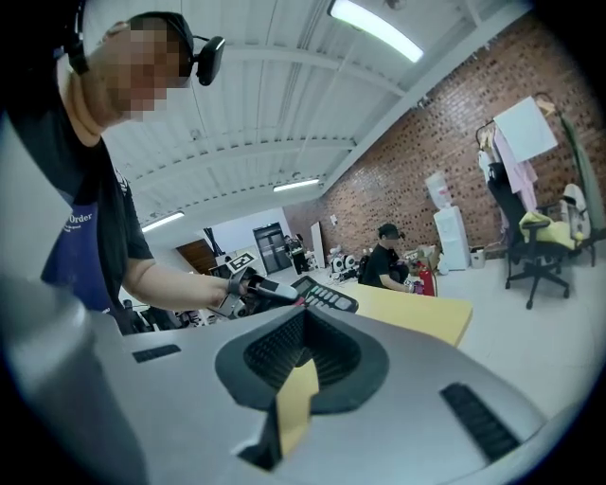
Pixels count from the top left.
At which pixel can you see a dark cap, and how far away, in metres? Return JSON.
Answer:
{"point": [388, 230], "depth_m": 1.45}
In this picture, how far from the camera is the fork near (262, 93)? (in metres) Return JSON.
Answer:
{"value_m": null}
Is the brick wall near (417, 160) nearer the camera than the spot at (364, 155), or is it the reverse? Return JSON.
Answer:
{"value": "brick wall near (417, 160)"}
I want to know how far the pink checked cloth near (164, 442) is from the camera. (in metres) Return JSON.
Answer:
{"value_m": null}
